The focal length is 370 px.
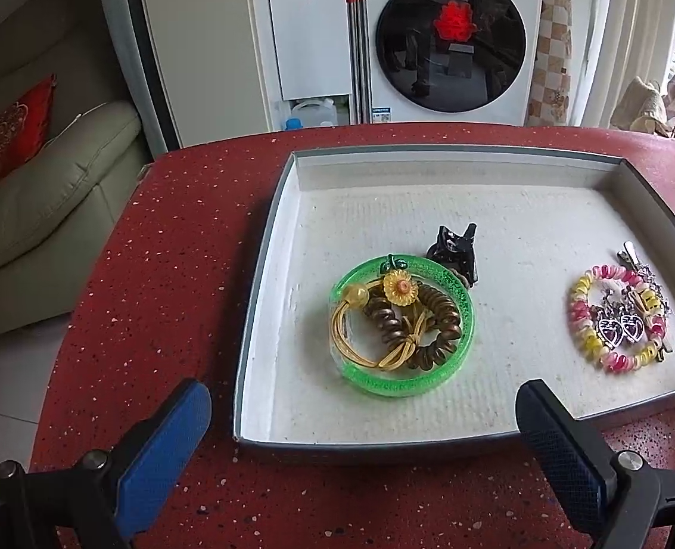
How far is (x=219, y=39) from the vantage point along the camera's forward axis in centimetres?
69.1

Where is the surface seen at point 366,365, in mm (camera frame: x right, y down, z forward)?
(13, 40, 159)

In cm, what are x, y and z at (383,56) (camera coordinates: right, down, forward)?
(13.2, -66.5, 97.6)

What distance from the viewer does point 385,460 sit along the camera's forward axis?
0.135 meters

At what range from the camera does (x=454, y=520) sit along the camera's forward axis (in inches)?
4.84

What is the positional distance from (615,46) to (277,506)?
135.8cm

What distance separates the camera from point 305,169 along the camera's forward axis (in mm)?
270

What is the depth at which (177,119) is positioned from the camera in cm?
83.8

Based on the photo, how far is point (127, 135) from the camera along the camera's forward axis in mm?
754

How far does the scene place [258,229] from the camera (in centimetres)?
26.2

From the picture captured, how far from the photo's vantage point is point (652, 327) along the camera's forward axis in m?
0.151

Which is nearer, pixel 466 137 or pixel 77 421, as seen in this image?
pixel 77 421

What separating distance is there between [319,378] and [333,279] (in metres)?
0.064

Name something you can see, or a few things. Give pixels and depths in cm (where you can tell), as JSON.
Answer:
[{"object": "red cushion", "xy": [11, 137]}, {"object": "red-handled mop", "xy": [356, 42], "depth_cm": 79.9}, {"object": "red speckled table", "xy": [359, 524], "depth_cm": 12.7}, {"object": "glossy green bangle", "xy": [401, 328]}, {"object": "cream sofa", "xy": [25, 202]}, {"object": "white washing machine", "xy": [448, 47], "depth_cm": 94.6}]

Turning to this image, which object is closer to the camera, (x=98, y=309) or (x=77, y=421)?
(x=77, y=421)

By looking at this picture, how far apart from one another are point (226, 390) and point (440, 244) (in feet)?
0.464

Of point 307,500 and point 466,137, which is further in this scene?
point 466,137

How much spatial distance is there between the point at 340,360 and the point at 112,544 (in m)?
0.128
